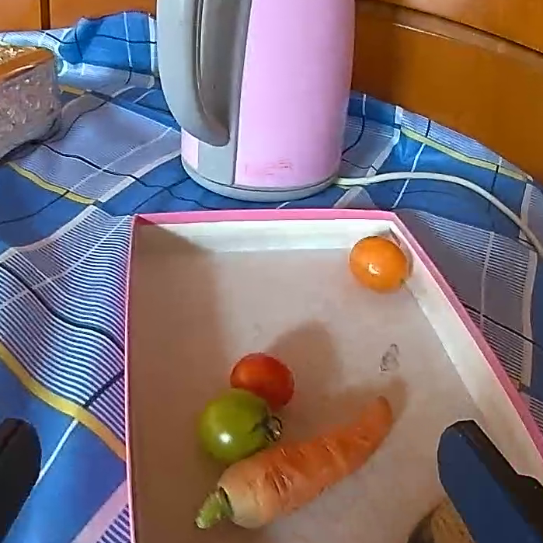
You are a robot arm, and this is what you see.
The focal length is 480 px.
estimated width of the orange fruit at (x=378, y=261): 3.8 cm
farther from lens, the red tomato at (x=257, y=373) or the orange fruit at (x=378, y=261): the orange fruit
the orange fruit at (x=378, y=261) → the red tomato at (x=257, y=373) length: 12.3 cm
